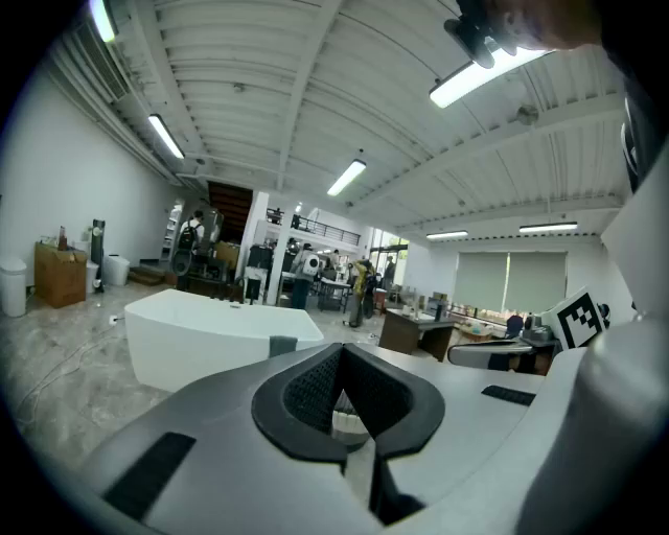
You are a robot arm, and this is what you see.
Along the viewing direction, how far away is the spot at pixel column 260, row 172? (Unit: centimetres) Spell it out.

three hundred seven centimetres

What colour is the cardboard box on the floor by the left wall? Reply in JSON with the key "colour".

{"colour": "brown"}

What distance separates the spot seen at column 283, row 346 from the camera? (Unit: centimetres) Spell it out.

ninety-four centimetres

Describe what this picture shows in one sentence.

A fisheye view over a gripper with black jaws shows a large white-walled workspace with a white bathtub on the floor, desks, and several people in the background.

In this picture, how far from the camera is the spot at pixel column 216, row 212? (Unit: centimetres) Spell it out.

three hundred twenty centimetres

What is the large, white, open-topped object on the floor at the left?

A bathtub

